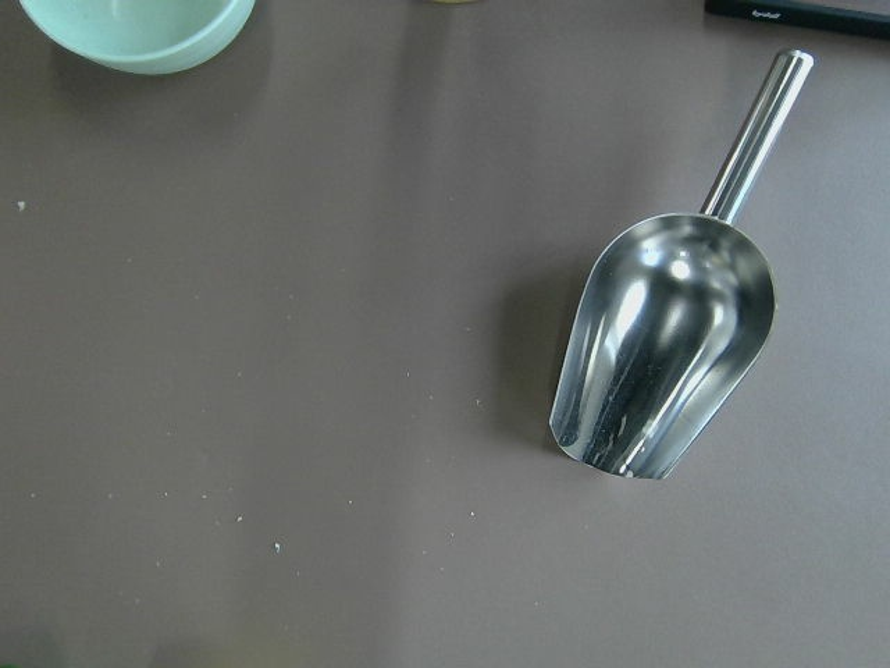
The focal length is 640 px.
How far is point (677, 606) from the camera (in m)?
0.361
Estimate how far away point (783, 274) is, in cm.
37.2
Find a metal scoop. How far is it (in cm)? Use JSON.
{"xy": [677, 302], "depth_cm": 35.2}
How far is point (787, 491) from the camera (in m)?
0.363
